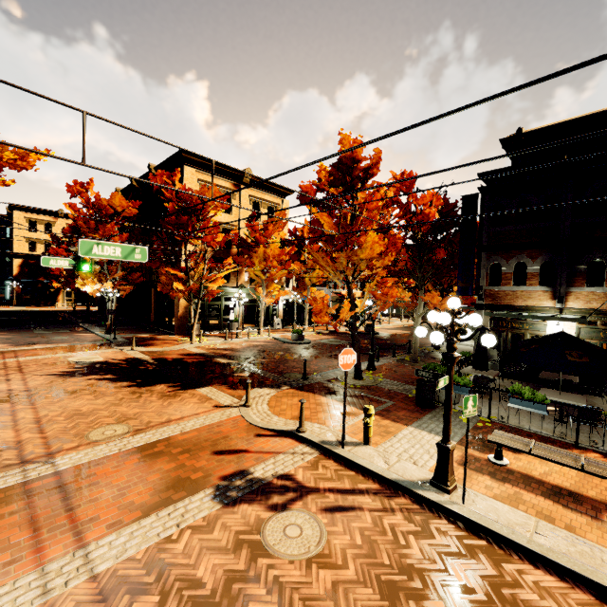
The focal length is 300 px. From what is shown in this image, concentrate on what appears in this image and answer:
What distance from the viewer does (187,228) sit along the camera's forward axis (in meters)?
20.3

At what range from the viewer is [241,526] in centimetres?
491

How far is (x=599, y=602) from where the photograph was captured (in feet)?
12.8

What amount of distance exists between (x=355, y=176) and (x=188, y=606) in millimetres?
13952

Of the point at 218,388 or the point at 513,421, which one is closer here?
the point at 513,421

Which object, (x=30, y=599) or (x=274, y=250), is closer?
(x=30, y=599)

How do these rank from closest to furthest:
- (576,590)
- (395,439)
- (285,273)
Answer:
(576,590) → (395,439) → (285,273)

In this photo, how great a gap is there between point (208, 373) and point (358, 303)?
7801 millimetres

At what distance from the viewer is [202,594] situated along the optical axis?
12.5 ft

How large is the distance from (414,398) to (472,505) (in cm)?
571

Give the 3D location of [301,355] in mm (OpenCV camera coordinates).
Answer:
(-145, 3159, 18547)

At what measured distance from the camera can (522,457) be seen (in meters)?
7.20

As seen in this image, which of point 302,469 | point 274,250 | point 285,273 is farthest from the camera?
point 285,273

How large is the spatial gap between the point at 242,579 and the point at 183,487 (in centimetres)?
231

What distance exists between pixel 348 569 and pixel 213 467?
3.43 metres

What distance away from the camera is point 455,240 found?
16.2 meters

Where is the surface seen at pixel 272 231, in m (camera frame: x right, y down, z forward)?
(-2.58, -5.99, 25.38)

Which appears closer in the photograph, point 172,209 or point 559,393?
point 559,393

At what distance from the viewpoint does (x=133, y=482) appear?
590cm

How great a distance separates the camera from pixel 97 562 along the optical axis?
416cm

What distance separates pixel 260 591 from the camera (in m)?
3.87

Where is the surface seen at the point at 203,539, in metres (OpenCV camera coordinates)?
(-1.53, 3.60, 4.64)

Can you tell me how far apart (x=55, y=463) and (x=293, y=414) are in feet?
18.9
